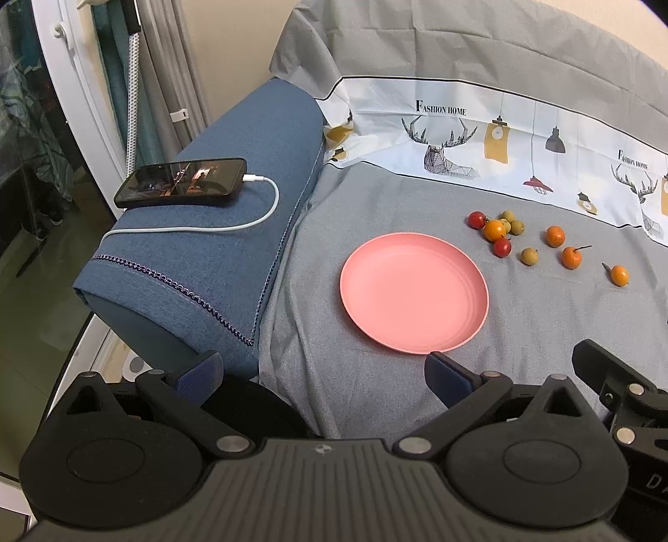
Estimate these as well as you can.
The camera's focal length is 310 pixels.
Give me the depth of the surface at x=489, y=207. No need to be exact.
0.52 meters

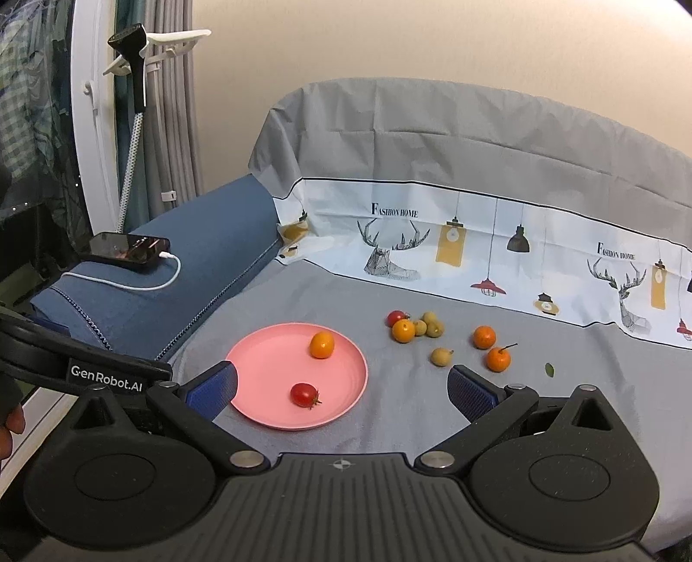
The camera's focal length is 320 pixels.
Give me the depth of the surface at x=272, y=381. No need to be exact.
0.42 meters

